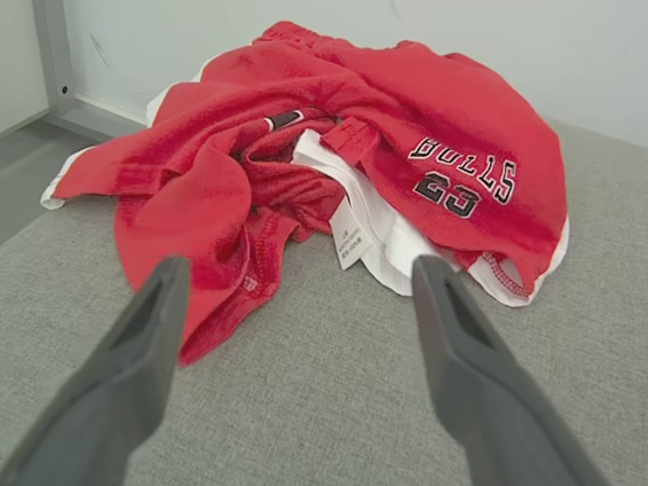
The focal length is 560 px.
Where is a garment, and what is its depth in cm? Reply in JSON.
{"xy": [415, 114], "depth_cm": 32.4}
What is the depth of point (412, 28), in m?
0.663
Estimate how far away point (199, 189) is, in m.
0.277
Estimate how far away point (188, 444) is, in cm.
22.8
